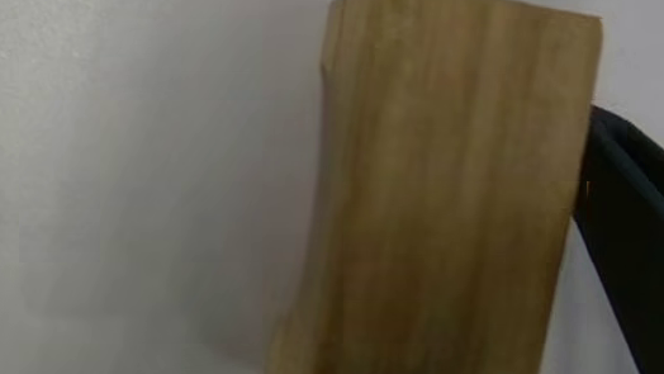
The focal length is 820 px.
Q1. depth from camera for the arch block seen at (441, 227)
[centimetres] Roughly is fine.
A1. about 10 centimetres

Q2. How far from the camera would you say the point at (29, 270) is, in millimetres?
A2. about 112 millimetres

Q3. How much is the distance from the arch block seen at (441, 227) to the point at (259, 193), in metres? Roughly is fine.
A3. about 0.03 metres

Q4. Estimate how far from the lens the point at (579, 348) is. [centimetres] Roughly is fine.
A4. about 13 centimetres

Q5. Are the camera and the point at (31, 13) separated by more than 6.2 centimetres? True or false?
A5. true

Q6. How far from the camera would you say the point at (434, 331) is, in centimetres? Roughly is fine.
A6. about 10 centimetres

